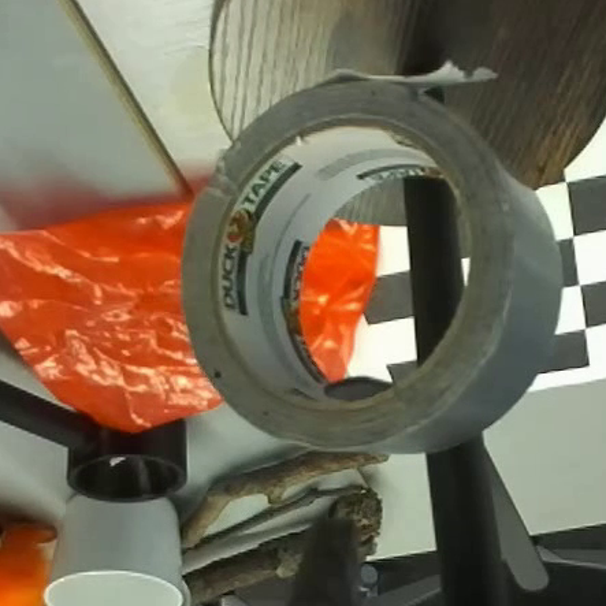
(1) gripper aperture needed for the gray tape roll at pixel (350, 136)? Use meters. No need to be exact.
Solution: A gripper closing on the gray tape roll at pixel (350, 136) needs an opening of about 0.11 m.
